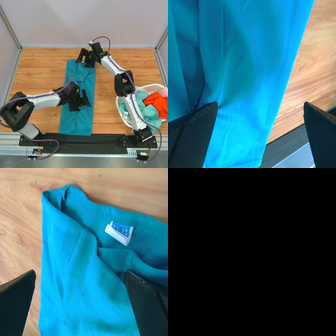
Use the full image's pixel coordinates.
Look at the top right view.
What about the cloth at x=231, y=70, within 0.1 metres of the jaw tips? yes
